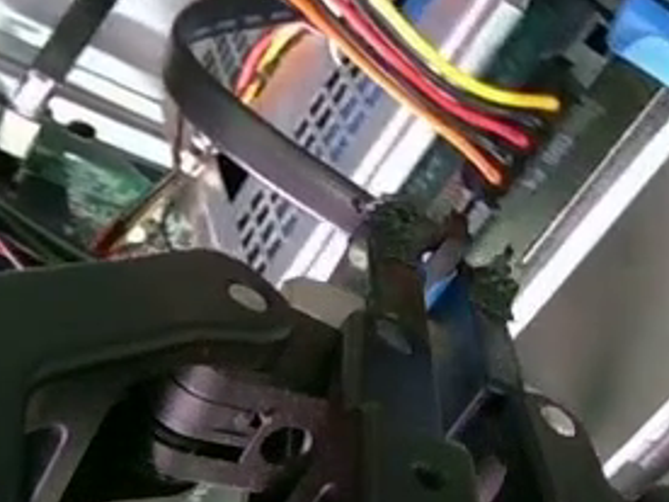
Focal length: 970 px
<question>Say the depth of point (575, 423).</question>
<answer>Maybe 12.5 centimetres.</answer>
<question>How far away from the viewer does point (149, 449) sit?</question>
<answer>The depth is 10.5 centimetres.</answer>
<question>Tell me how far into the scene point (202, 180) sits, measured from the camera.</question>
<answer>The depth is 25.1 centimetres.</answer>
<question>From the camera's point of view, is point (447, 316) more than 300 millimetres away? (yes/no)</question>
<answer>no</answer>
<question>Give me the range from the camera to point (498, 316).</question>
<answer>It's roughly 14.7 centimetres from the lens.</answer>
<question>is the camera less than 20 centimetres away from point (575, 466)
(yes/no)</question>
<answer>yes</answer>
